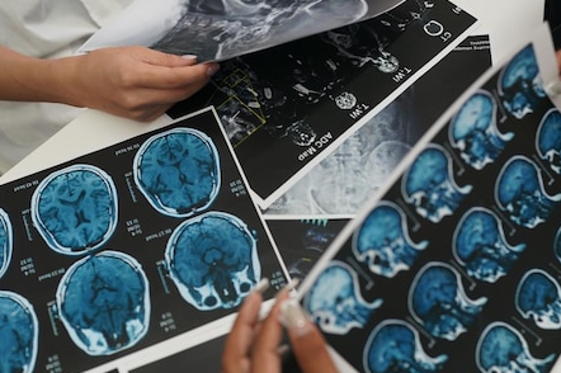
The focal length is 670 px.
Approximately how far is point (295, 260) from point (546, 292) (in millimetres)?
245

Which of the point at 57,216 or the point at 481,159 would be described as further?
the point at 57,216

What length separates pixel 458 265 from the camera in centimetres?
58

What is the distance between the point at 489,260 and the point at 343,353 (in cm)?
17

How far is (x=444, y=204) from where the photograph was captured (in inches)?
22.4

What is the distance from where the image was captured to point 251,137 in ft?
2.49

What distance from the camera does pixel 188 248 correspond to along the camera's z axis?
2.27 feet

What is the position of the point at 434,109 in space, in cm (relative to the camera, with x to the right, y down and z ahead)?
(18, -9, 76)

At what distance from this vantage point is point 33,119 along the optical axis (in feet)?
3.03

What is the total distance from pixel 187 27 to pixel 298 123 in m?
0.18

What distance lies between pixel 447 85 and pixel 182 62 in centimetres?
31

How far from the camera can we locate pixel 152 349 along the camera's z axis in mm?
640

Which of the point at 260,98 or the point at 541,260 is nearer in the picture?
the point at 541,260

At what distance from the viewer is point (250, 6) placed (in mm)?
797

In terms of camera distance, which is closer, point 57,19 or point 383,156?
point 383,156

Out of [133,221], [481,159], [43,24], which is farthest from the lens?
[43,24]

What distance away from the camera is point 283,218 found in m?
0.71

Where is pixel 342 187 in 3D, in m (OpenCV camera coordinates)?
(0.07, 0.00, 0.72)

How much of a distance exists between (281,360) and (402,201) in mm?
163

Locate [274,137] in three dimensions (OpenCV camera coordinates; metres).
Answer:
(-0.01, -0.05, 0.76)

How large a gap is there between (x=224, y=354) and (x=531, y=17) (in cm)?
57

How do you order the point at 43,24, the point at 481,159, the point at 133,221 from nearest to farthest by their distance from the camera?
the point at 481,159 < the point at 133,221 < the point at 43,24

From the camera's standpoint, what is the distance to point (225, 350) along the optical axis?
561 mm
